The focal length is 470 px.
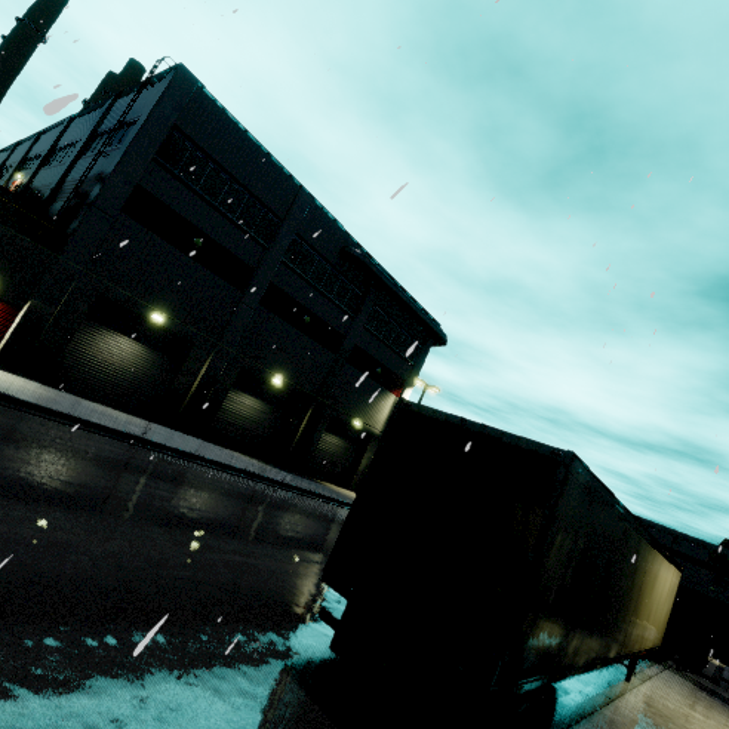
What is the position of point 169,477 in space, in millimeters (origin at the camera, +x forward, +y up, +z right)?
(14839, -3472, -5941)

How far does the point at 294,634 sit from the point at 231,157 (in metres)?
22.5

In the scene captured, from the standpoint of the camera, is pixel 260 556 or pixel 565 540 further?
pixel 260 556

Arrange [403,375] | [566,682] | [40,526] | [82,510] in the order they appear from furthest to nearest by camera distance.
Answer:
[403,375] → [566,682] → [82,510] → [40,526]

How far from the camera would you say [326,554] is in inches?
549

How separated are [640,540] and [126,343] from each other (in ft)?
71.1

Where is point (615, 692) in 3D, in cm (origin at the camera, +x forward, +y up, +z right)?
(1165, -820, 629)

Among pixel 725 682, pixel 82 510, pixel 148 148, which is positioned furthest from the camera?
pixel 725 682

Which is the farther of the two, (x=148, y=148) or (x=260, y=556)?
(x=148, y=148)

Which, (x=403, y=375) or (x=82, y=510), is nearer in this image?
(x=82, y=510)

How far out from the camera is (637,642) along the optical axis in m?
11.9

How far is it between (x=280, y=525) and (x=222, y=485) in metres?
3.44

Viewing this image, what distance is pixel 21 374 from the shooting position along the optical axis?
19.6m

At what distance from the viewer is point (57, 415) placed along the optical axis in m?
15.8

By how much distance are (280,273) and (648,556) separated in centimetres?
2228

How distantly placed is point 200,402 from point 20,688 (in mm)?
21595

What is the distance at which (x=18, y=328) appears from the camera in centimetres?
1910

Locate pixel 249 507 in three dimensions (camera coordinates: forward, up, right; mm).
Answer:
(15696, -4666, -3720)

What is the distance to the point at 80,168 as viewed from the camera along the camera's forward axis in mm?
24900

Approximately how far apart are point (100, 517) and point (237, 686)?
4.91m

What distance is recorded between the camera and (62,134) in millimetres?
32037

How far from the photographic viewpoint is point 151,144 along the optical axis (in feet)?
69.1

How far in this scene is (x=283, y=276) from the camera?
90.1 ft
